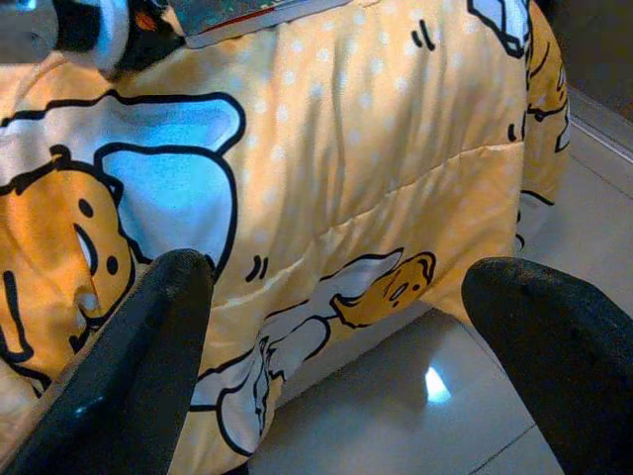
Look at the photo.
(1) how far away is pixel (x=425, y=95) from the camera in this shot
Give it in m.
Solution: 0.326 m.
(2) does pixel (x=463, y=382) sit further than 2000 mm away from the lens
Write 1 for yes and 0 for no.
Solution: 0
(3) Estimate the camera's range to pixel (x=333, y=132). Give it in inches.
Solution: 11.9 in.
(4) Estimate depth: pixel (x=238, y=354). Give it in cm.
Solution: 32.6 cm.
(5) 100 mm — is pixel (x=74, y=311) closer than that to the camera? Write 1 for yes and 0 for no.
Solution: 0
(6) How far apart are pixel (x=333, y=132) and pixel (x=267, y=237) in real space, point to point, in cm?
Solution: 9.4 cm.
